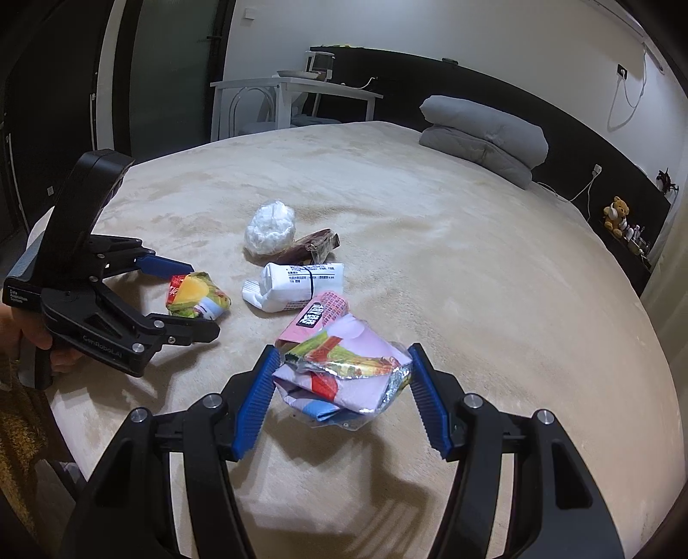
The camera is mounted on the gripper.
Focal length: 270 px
Operator: is pixel (282, 493) closer than 18 centimeters to the camera
Write 1 for yes and 0 for no.
Robot: 1
Operator: is pixel (443, 205) closer than 20 centimeters to the camera
Write 1 for yes and 0 for no.
Robot: 0
Operator: is pixel (241, 283) closer than 10 centimeters to the camera
Write 1 for yes and 0 for no.
Robot: 0
